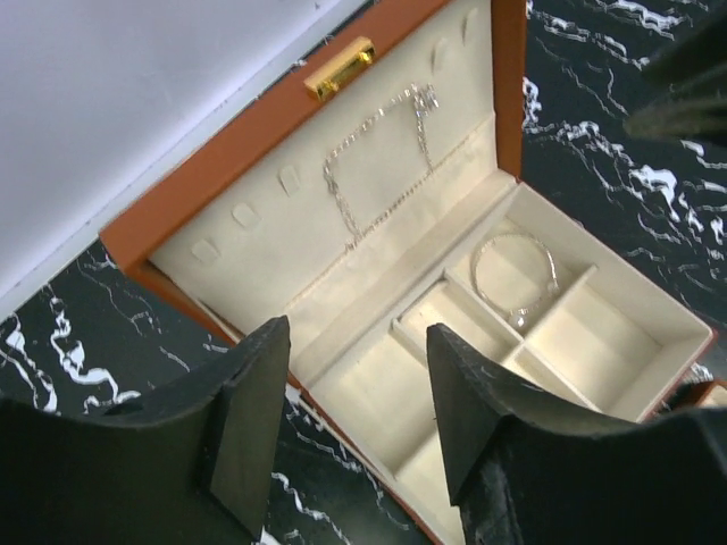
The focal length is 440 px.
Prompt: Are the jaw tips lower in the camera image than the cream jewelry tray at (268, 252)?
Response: yes

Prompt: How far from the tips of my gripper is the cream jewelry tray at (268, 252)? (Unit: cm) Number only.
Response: 10.2

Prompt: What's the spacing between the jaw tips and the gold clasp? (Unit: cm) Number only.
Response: 11.0

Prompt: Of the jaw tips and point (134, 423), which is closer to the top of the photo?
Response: the jaw tips

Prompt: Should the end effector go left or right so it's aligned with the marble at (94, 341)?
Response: left

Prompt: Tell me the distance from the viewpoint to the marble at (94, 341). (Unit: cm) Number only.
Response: 38.8

